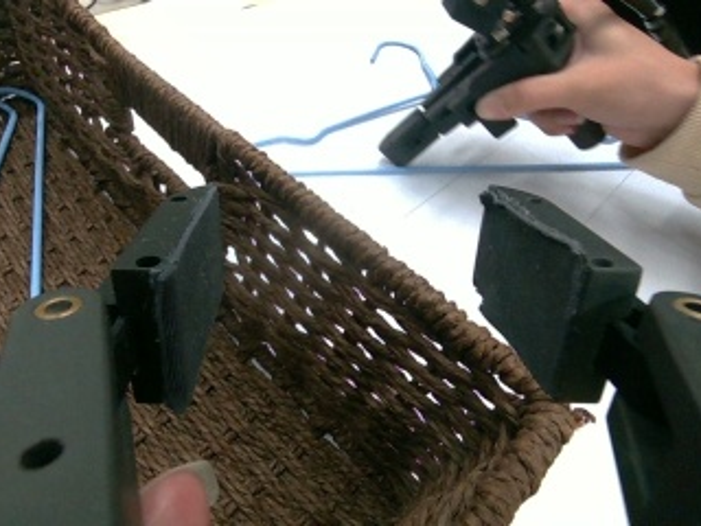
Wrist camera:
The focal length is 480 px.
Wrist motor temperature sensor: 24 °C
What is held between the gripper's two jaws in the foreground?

Nothing

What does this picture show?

A gripper's dark jaws are open above a brown woven basket, with blue hangers in view and a hand holding a black device over a white surface.

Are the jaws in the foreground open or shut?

Open

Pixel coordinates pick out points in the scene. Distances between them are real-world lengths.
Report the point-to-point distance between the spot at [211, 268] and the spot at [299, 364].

120 millimeters.

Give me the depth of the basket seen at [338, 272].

166 millimeters.

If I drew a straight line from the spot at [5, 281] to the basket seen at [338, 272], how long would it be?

194 millimeters.

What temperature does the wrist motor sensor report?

24 °C

